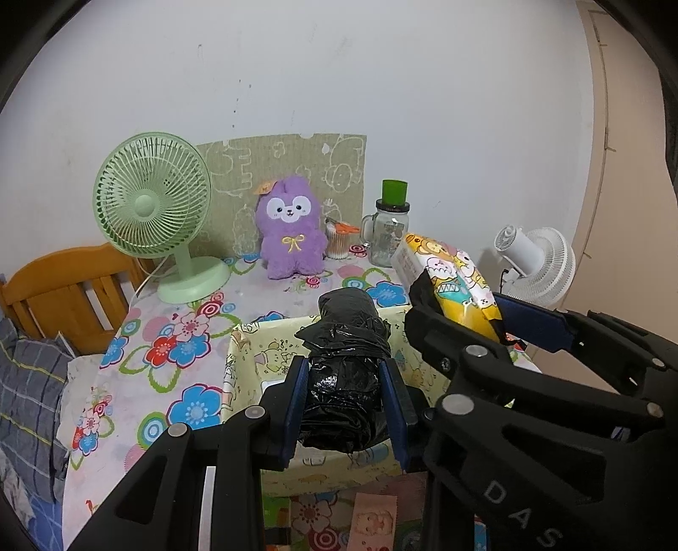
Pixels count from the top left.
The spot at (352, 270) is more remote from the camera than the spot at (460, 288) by 44.3 cm.
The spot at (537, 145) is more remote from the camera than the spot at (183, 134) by 19.2 cm.
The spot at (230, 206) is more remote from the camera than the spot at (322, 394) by 43.7 cm.
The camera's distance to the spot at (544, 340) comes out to 9.7 cm.
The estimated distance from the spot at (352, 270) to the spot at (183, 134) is 50.4 cm.
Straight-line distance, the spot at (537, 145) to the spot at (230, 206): 100.6 cm.
